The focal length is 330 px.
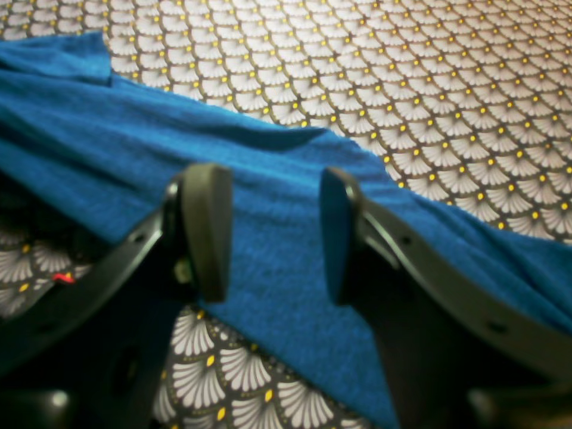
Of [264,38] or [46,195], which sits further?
[264,38]

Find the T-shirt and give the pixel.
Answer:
(142, 149)

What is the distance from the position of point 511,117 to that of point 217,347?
322 mm

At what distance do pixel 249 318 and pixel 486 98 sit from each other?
0.992ft

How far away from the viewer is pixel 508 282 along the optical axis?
0.218 m

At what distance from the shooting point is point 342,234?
0.298 ft

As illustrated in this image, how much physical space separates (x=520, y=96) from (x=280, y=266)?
11.58 inches

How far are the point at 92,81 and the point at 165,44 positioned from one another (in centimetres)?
9.0

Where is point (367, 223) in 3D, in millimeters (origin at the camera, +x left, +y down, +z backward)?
(-21, 2, -86)

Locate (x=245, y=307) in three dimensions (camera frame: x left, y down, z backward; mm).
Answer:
(26, 58, -204)

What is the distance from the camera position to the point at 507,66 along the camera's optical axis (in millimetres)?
345

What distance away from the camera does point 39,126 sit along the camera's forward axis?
0.783 ft

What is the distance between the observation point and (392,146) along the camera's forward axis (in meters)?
0.285

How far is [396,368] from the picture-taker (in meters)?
0.078

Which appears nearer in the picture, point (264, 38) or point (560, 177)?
point (560, 177)

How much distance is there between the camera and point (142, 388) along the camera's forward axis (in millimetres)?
77

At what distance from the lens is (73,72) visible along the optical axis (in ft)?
0.935

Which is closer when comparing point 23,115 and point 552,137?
point 23,115
